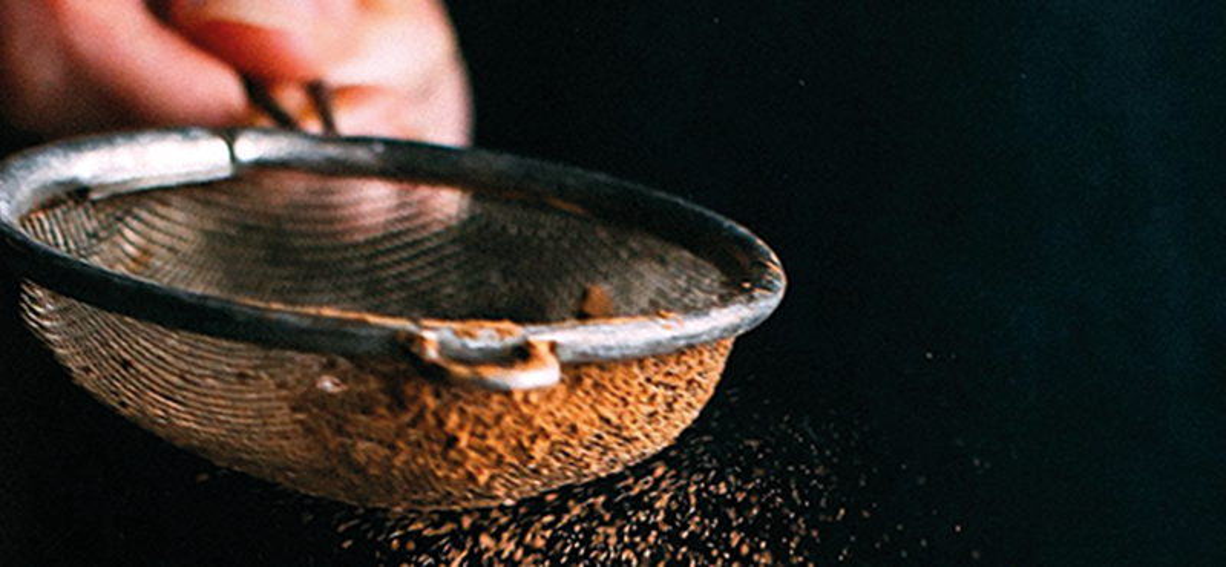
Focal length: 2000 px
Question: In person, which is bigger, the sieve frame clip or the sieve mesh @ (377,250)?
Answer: the sieve mesh

